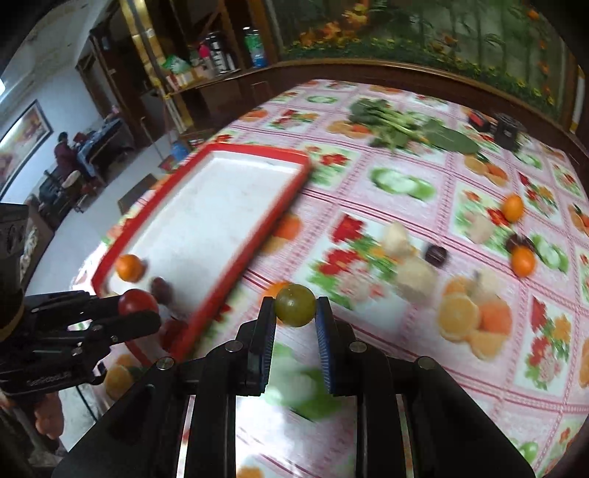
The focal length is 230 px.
Depth from the camera, the dark date as reference: is the small green fruit near (x=295, y=300) closer or farther?
closer
Does the small green fruit near (x=295, y=300) have a width above 0.01 m?
Yes
The small green fruit near (x=295, y=300) is fixed. To meet it, should the tray near (x=254, y=238) go farther from the camera or closer to the camera? Reply with one of those two words.
closer
For a robot that picked up the dark date, which way would it carry it to reach the small green fruit near (x=295, y=300), left or right in the frame?
left
For the tray near (x=254, y=238) to end up at the dark date, does it shift right or left?
right
